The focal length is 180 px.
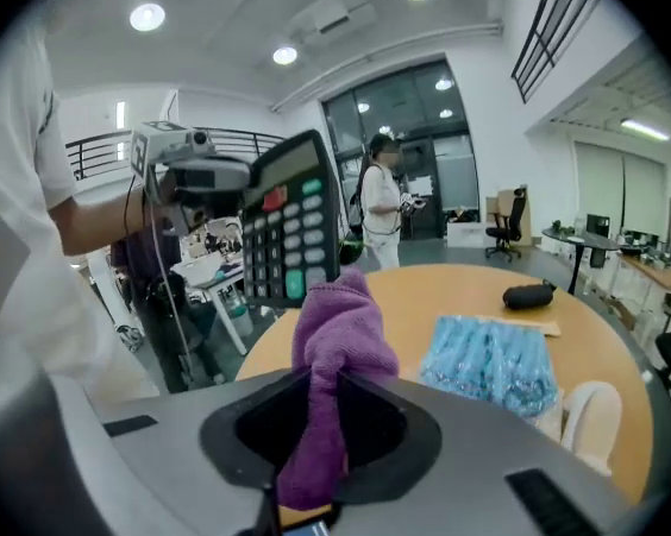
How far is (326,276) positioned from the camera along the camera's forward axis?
0.115 meters

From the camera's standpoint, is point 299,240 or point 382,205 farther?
point 382,205

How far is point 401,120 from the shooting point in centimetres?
335.1

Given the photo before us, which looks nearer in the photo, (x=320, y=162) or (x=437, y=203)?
(x=320, y=162)

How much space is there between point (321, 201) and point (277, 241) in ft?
0.151

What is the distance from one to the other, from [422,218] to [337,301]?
4.463 meters

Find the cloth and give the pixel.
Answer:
(337, 341)

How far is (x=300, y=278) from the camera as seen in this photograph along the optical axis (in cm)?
12.1

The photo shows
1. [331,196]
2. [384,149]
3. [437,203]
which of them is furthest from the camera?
[437,203]

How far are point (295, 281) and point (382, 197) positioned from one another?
126.9cm

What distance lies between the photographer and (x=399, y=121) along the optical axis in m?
3.387

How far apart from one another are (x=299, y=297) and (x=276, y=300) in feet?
0.081

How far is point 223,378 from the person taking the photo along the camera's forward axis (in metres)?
1.062

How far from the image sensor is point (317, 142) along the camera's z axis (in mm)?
115

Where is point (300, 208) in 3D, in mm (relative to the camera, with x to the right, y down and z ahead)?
(-25, -43, 125)

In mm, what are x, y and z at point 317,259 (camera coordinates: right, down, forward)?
(-12, -6, 118)

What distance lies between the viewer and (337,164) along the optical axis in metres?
4.347

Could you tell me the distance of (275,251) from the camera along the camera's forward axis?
13.5 cm
